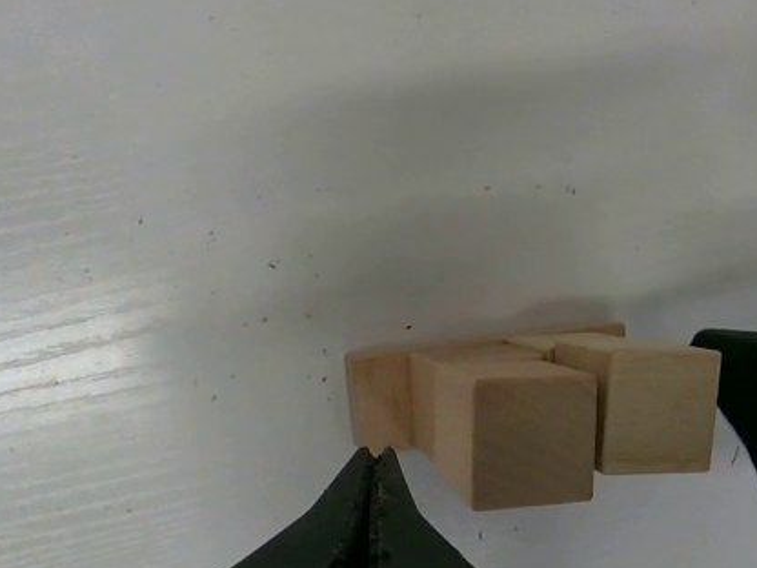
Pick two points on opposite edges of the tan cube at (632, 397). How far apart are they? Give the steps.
Physical size ≈ 3.1 cm
Opposite edges: (625, 472), (638, 342)
Size in pixels = √((638 - 625)² + (472 - 342)²) = 131 px
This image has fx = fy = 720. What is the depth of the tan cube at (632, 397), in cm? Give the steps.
Depth = focal length · physical size / size in pixels = 720 · 3.1 / 131 = 17.0 cm
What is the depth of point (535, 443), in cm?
16.0
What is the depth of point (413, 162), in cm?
21.8
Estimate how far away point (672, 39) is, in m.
0.23
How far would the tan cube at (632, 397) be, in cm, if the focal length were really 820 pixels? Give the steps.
Depth = focal length · physical size / size in pixels = 820 · 3.1 / 131 = 19.4 cm
